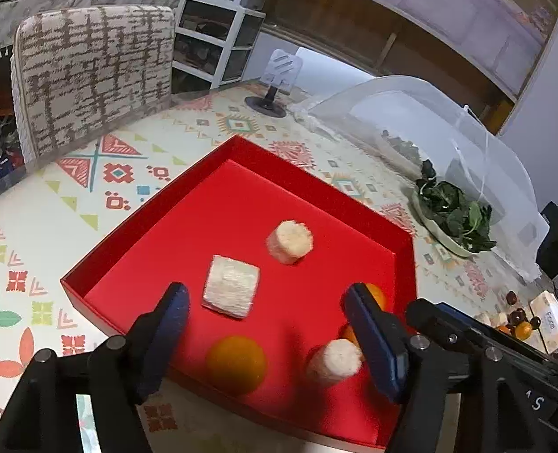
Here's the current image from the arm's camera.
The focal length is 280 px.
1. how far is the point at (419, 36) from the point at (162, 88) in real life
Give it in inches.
Somewhere around 53.7 inches.
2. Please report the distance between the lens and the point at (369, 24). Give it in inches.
Depth: 45.7 inches.
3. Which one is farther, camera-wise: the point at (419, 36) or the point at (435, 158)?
The point at (419, 36).
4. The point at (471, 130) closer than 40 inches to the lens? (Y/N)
Y
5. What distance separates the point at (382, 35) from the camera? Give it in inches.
I'd estimate 45.8 inches.
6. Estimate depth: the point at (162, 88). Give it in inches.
22.2 inches from the camera.
